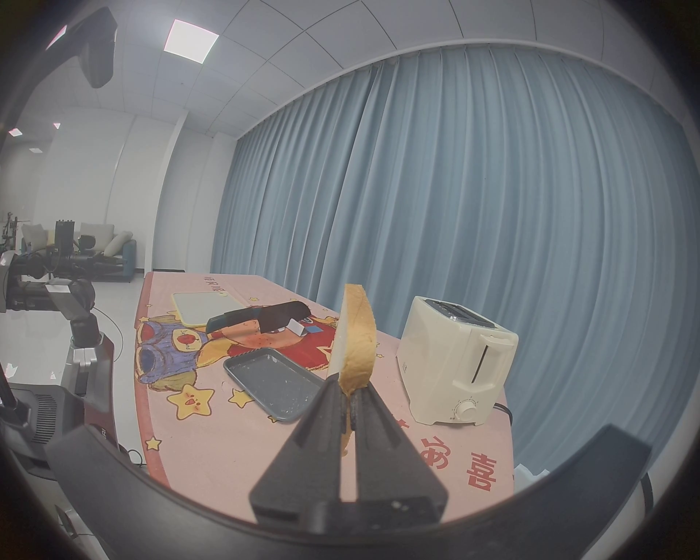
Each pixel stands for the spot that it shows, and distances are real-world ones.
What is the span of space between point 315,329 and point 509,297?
2.575ft

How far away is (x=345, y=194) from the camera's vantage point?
47.07 inches

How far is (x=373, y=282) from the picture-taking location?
1089 mm

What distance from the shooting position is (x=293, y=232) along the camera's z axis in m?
1.55

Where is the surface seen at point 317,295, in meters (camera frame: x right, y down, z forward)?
(-0.232, 0.113, 1.342)

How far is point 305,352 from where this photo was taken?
370 millimetres

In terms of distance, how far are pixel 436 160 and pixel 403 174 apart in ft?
0.65

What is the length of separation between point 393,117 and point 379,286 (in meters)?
1.12

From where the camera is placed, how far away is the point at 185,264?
2787mm

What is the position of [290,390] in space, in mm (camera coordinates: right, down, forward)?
(-88, 163, 247)

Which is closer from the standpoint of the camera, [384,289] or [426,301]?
[426,301]

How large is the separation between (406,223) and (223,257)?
2.82 m

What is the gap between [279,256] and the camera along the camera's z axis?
1662mm

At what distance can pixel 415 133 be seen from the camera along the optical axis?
3.012ft

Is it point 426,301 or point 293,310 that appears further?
point 293,310

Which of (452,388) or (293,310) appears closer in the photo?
(452,388)

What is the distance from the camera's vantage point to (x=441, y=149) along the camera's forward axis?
830 millimetres

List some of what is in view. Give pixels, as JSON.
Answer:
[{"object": "bread", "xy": [355, 335]}]
